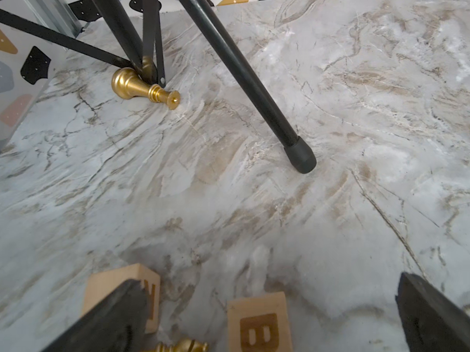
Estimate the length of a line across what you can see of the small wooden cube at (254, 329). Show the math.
True size ≈ 3.0 cm
Opposite edges: (228, 330), (289, 328)
Size in pixels = √((289 - 228)² + (330 - 328)²) = 61 px
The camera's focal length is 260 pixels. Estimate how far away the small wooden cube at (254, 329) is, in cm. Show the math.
Distance from the camera = focal length × true size / size in pixels = 260 × 3.0 / 61 = 12.8 cm
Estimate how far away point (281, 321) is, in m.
0.127
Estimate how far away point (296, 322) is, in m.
0.149
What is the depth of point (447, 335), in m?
0.068
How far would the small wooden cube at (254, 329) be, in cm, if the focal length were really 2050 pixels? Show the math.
Distance from the camera = focal length × true size / size in pixels = 2050 × 3.0 / 61 = 100.8 cm
